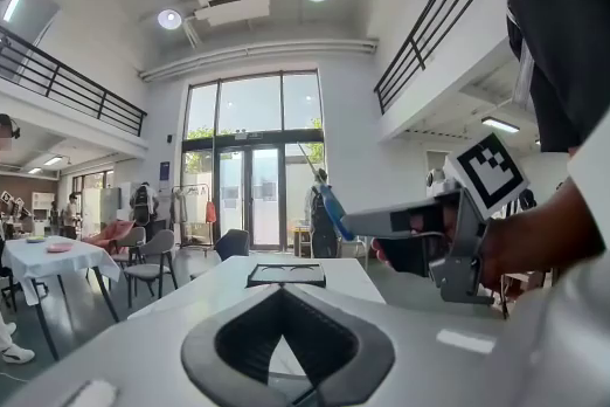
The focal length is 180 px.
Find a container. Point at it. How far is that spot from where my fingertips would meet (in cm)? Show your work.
Where the fingertips would meet: at (294, 279), depth: about 11.0 cm
Container: at (286, 276), depth: about 56.0 cm
Forward = object depth - fingertip depth = 56.0 - 11.0 = 45.0 cm
Right of the fingertips: about 0.7 cm
Down from the fingertips: about 20.7 cm
Straight-line distance = sqrt(forward^2 + right^2 + down^2) = sqrt(45.0^2 + 0.7^2 + 20.7^2) = 49.5 cm
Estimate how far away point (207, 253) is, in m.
3.847
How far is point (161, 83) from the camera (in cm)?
405.2
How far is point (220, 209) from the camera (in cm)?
411.6
